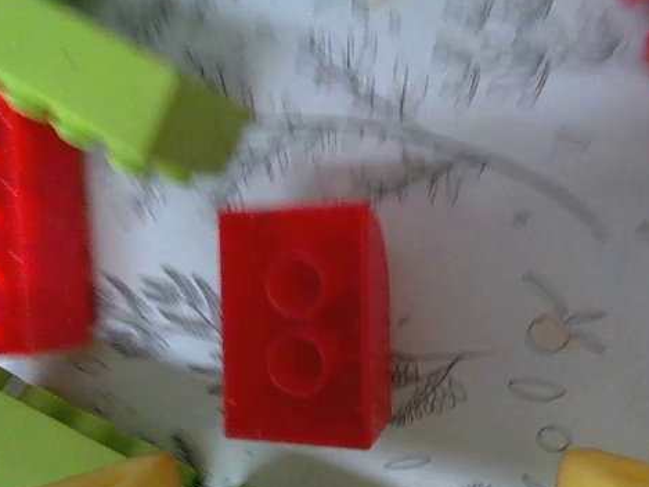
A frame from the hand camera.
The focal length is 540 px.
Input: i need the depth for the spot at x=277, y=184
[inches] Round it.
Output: 5 in
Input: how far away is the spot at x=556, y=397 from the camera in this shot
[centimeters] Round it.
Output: 11 cm
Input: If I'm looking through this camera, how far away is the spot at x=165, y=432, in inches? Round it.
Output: 6 in
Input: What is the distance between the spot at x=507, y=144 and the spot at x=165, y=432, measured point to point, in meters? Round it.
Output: 0.11 m
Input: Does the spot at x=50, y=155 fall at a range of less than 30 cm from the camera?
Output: yes
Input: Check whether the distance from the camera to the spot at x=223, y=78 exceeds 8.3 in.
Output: no
